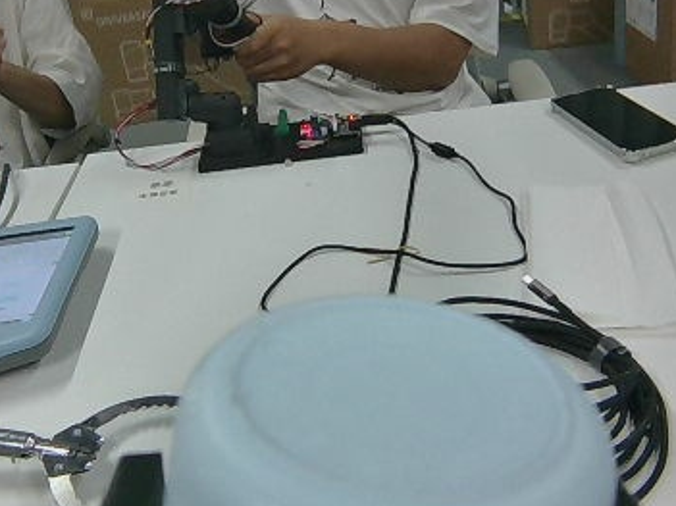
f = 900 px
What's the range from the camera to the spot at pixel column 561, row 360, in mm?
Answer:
713 millimeters.
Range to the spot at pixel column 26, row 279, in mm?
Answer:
845 millimeters.
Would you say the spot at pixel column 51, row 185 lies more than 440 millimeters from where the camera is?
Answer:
Yes.
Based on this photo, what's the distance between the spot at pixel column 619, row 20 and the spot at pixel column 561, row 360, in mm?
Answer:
2266 millimeters.
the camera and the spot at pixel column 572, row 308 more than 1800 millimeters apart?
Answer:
No.
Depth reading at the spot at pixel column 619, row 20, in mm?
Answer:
2723 millimeters.
